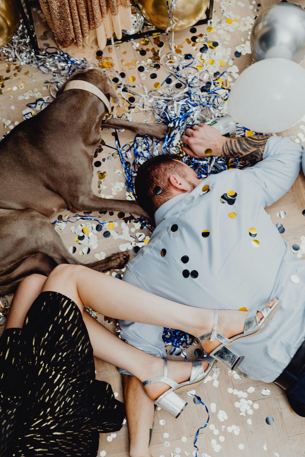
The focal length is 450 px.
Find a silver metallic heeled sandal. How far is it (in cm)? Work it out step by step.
Position in the image: (247, 332)
Endpoints: (211, 356), (281, 300)
Apparent size = √((281 - 211)² + (356 - 300)²) = 90 px
Real size ≈ 20.0 cm
Distance = focal length × real size / apparent size = 450 × 20.0 / 90 = 100.0 cm
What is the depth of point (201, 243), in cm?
102.9
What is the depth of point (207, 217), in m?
1.044
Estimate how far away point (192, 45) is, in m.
1.434
